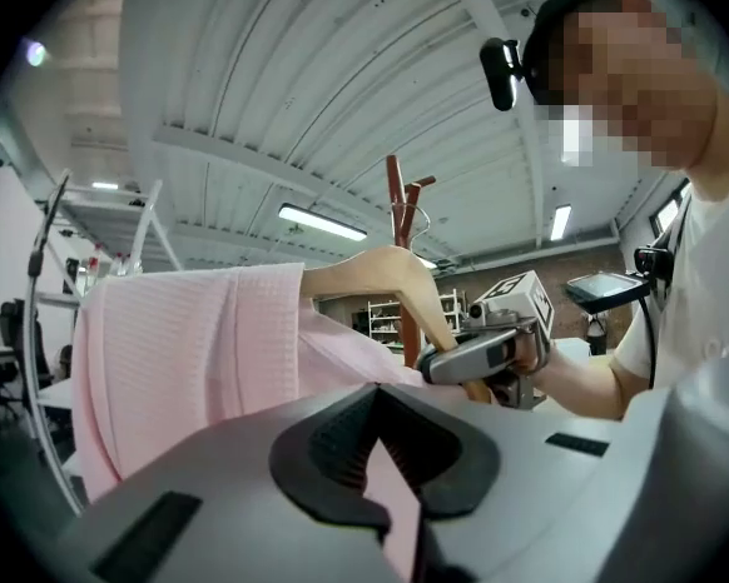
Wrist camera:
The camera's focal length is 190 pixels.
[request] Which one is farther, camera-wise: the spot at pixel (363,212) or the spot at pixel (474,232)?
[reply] spot at pixel (474,232)
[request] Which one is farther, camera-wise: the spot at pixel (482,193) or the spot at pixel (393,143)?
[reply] spot at pixel (482,193)
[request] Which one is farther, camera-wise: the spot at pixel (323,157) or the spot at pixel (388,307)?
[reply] spot at pixel (388,307)
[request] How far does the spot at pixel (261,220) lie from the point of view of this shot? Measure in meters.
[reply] 2.56
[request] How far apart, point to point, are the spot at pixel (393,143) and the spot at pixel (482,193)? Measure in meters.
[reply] 1.36
